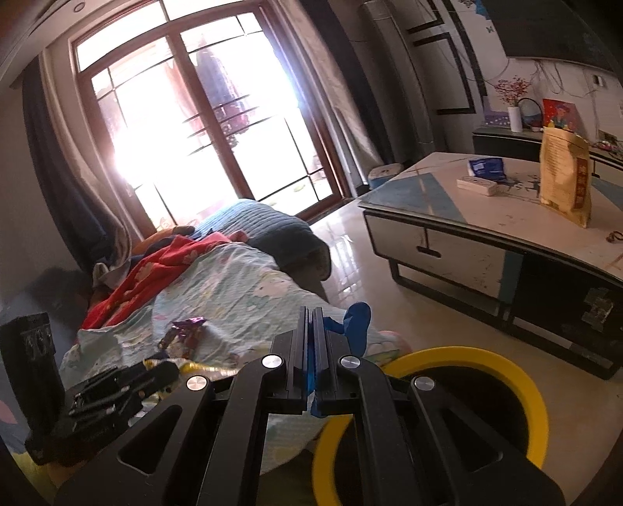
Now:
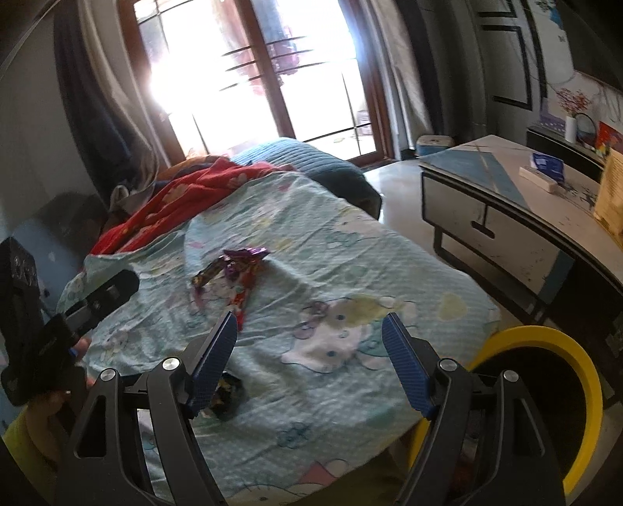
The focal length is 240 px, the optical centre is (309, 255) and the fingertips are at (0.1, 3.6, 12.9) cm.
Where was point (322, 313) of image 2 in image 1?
[235, 361]
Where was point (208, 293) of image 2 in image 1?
[169, 354]
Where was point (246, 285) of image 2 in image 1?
[190, 346]
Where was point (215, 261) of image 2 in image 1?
[170, 330]
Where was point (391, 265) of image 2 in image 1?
[286, 319]
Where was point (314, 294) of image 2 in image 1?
[231, 349]
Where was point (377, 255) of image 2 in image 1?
[278, 313]
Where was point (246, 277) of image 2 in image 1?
[190, 340]
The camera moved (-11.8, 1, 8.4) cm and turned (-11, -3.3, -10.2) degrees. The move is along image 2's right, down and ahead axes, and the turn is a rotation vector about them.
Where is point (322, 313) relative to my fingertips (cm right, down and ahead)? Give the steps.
Match in image 1: (235, 361)
Lens distortion: too large to triangulate
Estimated depth ≈ 24.2 cm
Right of the camera = (x - centre x) * depth / focal length = (322 - 309) * 24.2 / 240 = 1.3 cm
Down from the camera = (y - centre y) * depth / focal length = (313 - 255) * 24.2 / 240 = 5.8 cm
Offset = (right, down, depth) - fingertips = (1.3, 5.8, 24.2) - (0.1, 3.6, 12.9) = (1.2, 2.2, 11.3) cm
Between the fingers? no
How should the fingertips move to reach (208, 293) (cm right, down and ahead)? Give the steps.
Match in image 1: (169, 354)
Lens distortion: too large to triangulate
Estimated depth ≈ 30.9 cm
Right of the camera ≈ -14.2 cm
Down from the camera ≈ 5.3 cm
Offset = (right, down, depth) - fingertips = (-14.2, 5.3, 30.9) - (0.1, 3.6, 12.9) = (-14.3, 1.7, 18.0) cm
Between the fingers? no
